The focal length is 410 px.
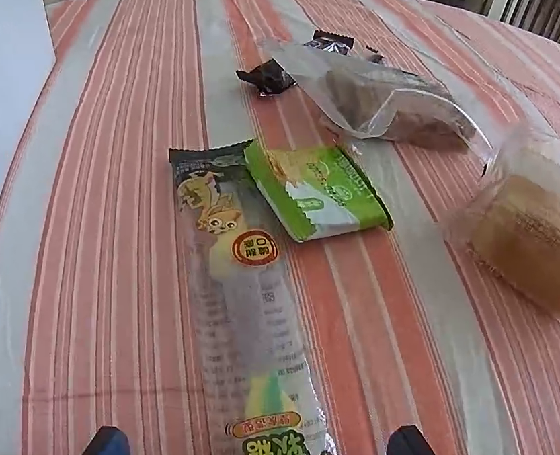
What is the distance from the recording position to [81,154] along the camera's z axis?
0.217 m

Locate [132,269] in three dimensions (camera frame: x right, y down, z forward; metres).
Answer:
(-0.062, 0.016, 0.168)

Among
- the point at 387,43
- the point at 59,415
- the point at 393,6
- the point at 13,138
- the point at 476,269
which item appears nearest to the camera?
the point at 59,415

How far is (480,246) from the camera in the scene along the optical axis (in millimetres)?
185

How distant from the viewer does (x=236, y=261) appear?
175 mm

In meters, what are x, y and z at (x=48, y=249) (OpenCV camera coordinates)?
(-0.107, 0.005, 0.172)

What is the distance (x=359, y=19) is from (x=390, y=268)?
0.333 meters

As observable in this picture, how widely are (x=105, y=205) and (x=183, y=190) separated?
1.59 inches

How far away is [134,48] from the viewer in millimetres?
313

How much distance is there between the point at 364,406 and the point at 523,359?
0.085 meters

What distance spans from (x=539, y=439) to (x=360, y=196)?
0.139 metres

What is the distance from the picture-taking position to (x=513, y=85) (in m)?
0.366

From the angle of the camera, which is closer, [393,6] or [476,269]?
[476,269]

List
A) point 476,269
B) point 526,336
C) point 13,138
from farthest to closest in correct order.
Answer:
point 13,138 > point 476,269 > point 526,336

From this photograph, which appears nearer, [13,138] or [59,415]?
[59,415]

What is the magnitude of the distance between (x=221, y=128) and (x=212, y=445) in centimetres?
17.6

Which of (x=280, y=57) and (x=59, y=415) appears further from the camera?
(x=280, y=57)

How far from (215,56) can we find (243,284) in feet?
0.697

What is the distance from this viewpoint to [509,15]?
1.844m

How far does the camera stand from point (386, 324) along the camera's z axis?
0.538 feet

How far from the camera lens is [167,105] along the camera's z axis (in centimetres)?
25.2

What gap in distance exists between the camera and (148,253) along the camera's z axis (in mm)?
175

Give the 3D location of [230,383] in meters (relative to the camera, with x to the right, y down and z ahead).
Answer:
(-0.018, 0.056, 0.140)
